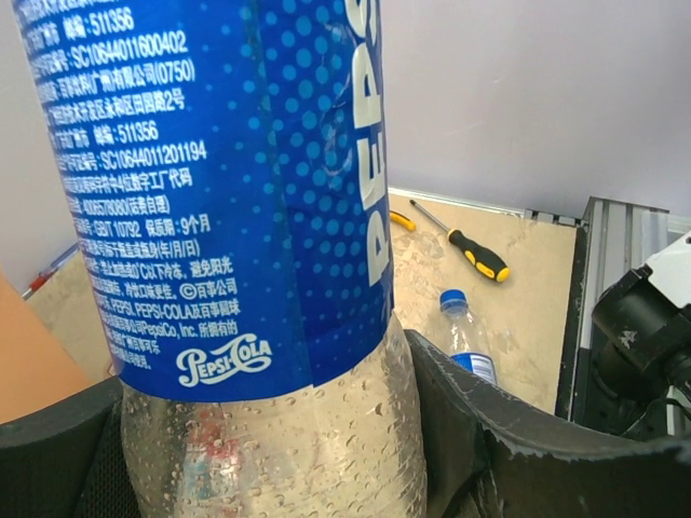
Measuring distance in pixels from the image's bottom edge, which of the cap at pixel <452, 296> or the bottle at pixel <214, 97> is closer? The cap
In a nearest-first ordering of the bottle at pixel <214, 97> and the cap at pixel <452, 296> by distance from the camera, would placing the cap at pixel <452, 296> first be wrong or correct? Wrong
Which side of the bottle at pixel <214, 97> would I tap, right or left as seen in the image, to move it closer to the cap at pixel <452, 296>? Left
After trading the spots of the cap at pixel <452, 296> and the bottle at pixel <214, 97>, which way would the cap at pixel <452, 296> have moved in the picture, right or left? Left
With one ping from a sonar on the camera, would it pick up the echo off the cap at pixel <452, 296> after the one off the bottle at pixel <214, 97>? Yes
